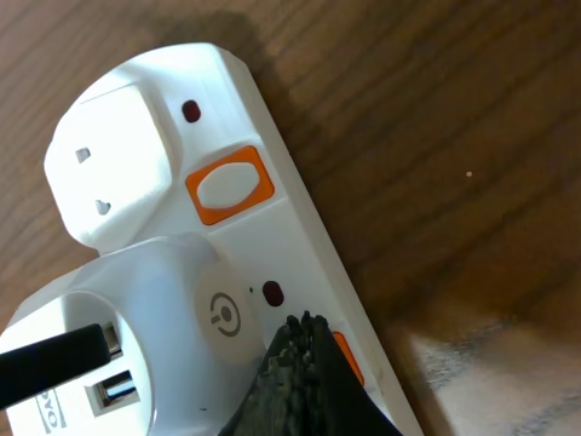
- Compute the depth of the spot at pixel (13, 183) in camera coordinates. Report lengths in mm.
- approx. 182 mm
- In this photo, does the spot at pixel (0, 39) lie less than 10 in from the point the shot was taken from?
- yes
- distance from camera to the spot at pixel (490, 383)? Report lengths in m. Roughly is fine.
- approx. 0.11 m
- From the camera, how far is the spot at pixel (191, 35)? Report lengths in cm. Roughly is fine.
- approx. 14 cm
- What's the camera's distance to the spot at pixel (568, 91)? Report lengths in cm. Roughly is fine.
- approx. 10 cm
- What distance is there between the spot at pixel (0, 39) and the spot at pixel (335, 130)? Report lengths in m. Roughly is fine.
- approx. 0.17 m
